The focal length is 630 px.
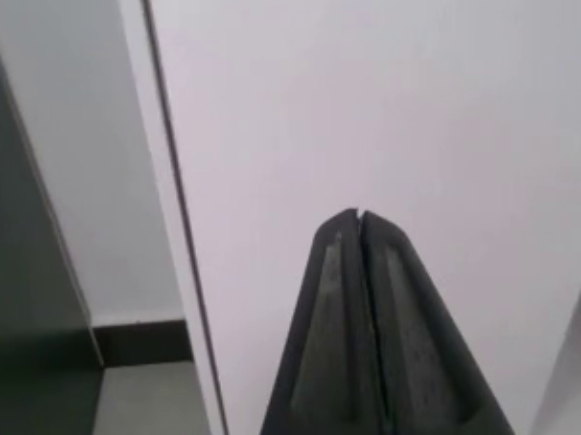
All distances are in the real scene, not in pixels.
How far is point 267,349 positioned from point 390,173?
0.156 m

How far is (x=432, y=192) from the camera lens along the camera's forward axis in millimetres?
353

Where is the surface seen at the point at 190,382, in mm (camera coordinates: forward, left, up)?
(792, 127, -211)

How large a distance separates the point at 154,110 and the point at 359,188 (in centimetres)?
11.6

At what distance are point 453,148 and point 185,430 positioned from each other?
1.756ft

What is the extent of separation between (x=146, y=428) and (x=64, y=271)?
0.211m

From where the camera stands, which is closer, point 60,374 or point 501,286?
point 501,286

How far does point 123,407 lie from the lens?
2.514 ft

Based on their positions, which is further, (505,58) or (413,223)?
(413,223)

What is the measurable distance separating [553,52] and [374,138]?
96 mm

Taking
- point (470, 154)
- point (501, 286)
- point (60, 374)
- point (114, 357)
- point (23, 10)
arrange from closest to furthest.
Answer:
point (470, 154) < point (501, 286) < point (23, 10) < point (60, 374) < point (114, 357)

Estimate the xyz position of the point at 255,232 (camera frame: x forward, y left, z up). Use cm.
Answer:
(36.1, 1.9, -0.9)

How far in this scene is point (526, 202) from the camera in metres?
0.362

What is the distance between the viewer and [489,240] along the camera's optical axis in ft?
1.242

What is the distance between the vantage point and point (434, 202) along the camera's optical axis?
35.7 cm

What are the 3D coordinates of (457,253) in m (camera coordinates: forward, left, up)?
(0.383, -0.103, -0.023)

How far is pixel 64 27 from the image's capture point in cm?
56.6

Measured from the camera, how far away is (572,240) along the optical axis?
383 mm

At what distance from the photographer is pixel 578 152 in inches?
13.57

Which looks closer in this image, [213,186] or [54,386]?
[213,186]

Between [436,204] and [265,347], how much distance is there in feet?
0.501

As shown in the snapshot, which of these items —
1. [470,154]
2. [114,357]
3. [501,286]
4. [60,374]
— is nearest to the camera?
[470,154]

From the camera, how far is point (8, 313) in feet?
1.811
